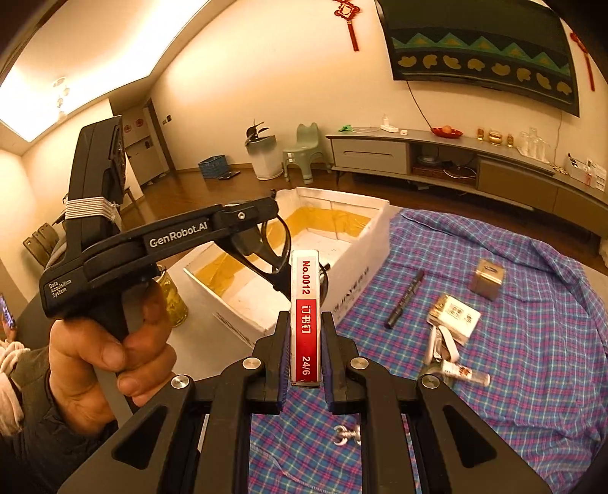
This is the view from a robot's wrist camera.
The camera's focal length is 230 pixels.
Query: If I'm looking through this camera, how far away is the point at (321, 444)?
Result: 0.22 meters
Query: please estimate depth for the point at (187, 309)
Result: 0.45 meters
Query: How far back from the lens is the point at (366, 62)?
Result: 1.29 meters
